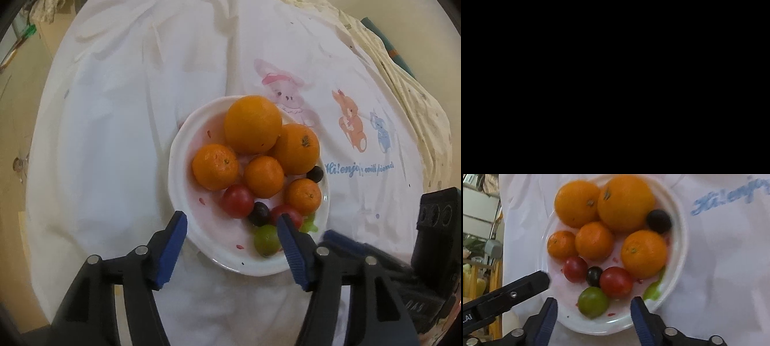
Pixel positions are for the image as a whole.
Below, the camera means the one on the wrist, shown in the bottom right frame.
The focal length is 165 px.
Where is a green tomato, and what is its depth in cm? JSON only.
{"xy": [593, 302], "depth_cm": 16.0}
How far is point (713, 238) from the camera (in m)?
0.12
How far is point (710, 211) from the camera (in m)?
0.12
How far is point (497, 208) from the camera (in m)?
2.23
